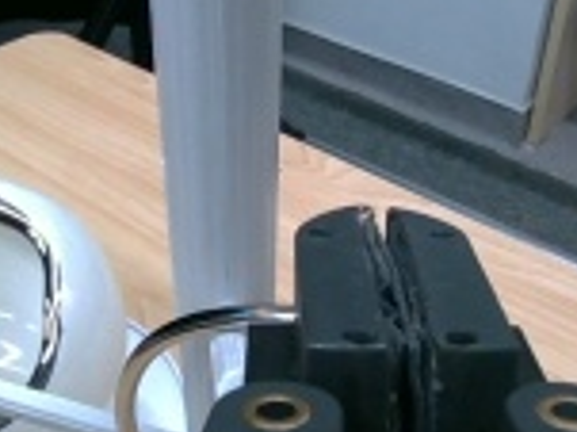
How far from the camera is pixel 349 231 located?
11.3 cm

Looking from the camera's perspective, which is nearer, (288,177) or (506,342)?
(506,342)

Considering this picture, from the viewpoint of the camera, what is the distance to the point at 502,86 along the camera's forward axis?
1632 millimetres

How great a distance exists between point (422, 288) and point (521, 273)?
38.6cm

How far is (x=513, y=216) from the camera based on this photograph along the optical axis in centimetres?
147.3

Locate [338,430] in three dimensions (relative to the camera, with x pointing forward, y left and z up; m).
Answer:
(0.068, -0.004, -0.018)

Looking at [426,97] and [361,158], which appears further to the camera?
[426,97]

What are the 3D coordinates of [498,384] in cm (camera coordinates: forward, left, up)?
(7.9, -2.0, -1.6)

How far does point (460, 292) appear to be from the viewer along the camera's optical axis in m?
0.089

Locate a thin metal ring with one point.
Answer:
[189,380]

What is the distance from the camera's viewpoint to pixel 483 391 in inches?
3.10

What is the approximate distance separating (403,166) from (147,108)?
1.050 m

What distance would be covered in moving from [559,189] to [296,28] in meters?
0.710

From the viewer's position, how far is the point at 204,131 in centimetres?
13.2

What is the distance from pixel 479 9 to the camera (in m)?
1.575

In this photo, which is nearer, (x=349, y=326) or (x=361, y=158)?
(x=349, y=326)

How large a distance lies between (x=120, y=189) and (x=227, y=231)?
15.20 inches

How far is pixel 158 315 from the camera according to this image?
429 millimetres
